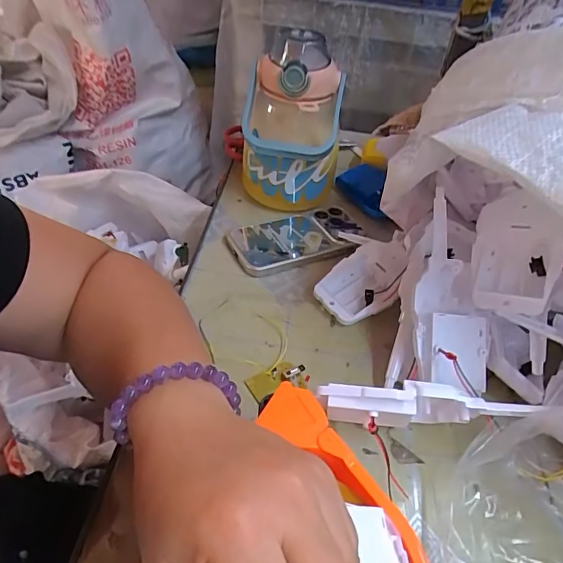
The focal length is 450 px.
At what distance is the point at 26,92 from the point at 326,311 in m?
0.656

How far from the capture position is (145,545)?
0.540ft

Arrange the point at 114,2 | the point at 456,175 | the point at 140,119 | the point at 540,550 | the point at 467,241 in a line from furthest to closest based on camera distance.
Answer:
the point at 140,119 → the point at 114,2 → the point at 456,175 → the point at 467,241 → the point at 540,550

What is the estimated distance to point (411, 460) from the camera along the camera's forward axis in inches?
12.60

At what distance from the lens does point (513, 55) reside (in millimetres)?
319

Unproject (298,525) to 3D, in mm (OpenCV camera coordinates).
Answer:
(6, 79, 146)

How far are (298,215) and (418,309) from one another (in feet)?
0.716

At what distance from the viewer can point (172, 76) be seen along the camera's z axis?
0.847m

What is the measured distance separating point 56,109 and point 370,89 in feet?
1.730

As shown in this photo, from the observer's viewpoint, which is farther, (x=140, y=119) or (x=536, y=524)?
(x=140, y=119)

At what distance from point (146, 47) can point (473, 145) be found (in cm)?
70.1

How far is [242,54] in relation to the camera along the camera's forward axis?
780mm

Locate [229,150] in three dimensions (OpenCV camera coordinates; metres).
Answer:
(-0.073, -0.184, 0.629)

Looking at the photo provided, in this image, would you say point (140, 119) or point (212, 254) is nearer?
point (212, 254)

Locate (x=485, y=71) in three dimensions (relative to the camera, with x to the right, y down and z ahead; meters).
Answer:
(0.149, -0.153, 0.328)

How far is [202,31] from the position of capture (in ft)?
4.202

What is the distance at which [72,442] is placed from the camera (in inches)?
16.47

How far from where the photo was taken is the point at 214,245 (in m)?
0.485

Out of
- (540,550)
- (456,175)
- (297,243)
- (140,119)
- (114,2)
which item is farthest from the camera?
(140,119)

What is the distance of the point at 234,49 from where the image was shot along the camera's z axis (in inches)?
31.47

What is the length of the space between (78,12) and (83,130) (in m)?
0.211

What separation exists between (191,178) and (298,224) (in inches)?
20.13
